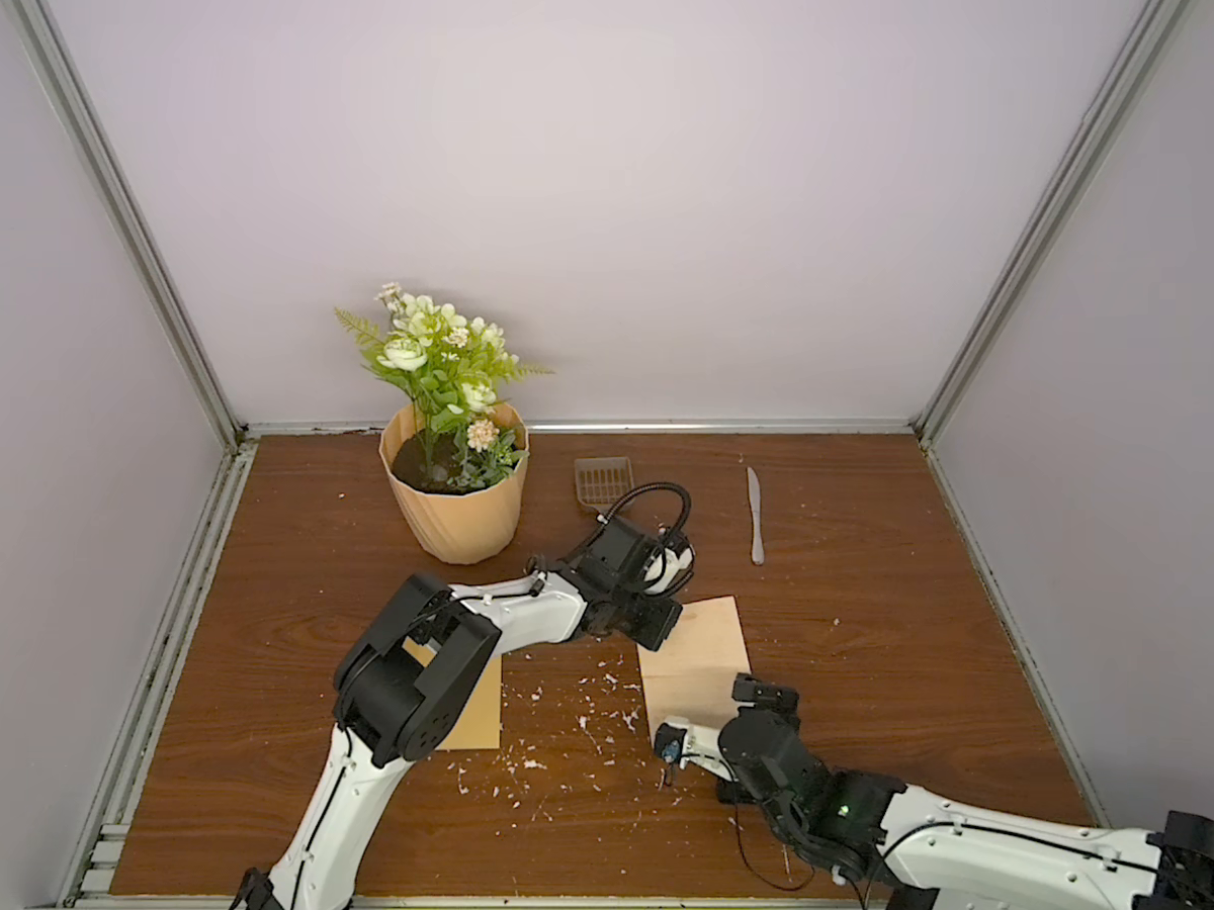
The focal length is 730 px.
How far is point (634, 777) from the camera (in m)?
0.868
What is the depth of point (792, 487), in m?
1.154
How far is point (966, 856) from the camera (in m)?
0.535
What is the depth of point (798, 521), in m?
1.116
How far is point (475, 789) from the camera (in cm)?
86.2
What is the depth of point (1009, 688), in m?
0.938
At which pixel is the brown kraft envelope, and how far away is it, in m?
(481, 719), 0.910 m
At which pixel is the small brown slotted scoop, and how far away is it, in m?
(604, 482), 1.159 m
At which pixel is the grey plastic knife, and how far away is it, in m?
(757, 544), 1.081 m
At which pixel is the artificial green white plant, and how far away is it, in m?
(452, 376), 0.881 m
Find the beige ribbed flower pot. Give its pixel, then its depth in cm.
(452, 524), 97.0 cm
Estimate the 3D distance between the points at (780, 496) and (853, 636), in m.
0.246
